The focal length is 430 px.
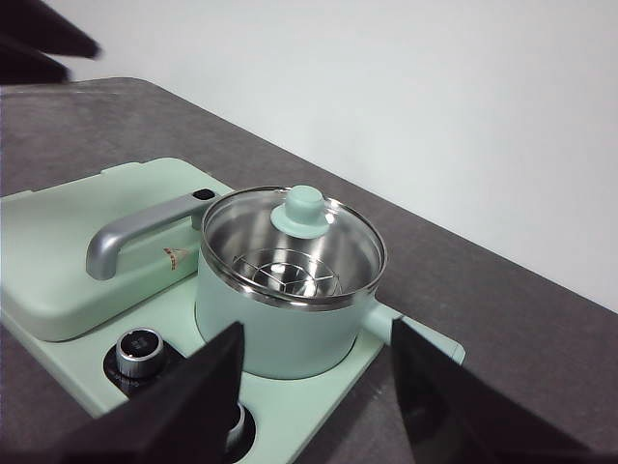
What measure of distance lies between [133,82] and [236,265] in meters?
0.809

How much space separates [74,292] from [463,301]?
1.536ft

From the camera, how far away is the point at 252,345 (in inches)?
13.43

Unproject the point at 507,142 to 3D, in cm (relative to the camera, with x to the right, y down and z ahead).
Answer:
(28.7, -13.3, 65.9)

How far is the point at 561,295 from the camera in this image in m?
0.660

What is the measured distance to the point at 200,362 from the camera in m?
0.096

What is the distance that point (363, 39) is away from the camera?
72.2 cm

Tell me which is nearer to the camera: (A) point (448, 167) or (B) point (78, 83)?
(A) point (448, 167)

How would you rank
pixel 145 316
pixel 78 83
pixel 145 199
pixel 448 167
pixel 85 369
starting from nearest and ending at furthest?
pixel 85 369
pixel 145 316
pixel 145 199
pixel 448 167
pixel 78 83

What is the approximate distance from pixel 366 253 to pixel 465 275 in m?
0.314

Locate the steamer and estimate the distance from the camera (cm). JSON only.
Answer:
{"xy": [281, 333], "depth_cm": 32.9}

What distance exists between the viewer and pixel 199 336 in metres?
0.377

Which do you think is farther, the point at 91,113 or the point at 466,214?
the point at 91,113

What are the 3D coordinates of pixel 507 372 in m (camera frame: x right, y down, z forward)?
(0.218, 0.163, 0.502)

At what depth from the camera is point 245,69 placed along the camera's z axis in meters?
0.878

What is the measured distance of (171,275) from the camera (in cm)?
41.2

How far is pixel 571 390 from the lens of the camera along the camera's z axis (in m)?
0.499

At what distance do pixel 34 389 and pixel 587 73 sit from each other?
2.331 feet
